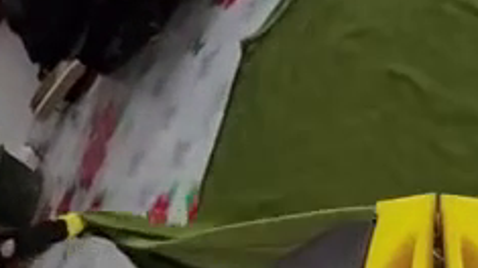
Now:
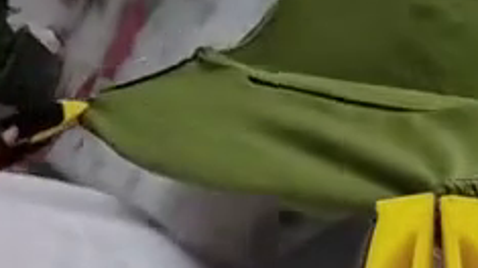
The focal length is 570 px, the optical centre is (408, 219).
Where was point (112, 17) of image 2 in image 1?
[84, 127]
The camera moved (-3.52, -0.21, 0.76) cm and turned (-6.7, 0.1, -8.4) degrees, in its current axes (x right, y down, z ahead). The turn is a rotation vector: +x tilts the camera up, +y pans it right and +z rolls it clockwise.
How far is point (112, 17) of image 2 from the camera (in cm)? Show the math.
Match in image 1: (84, 127)
Lens distortion: too large to triangulate
Estimated depth ≈ 111.8 cm
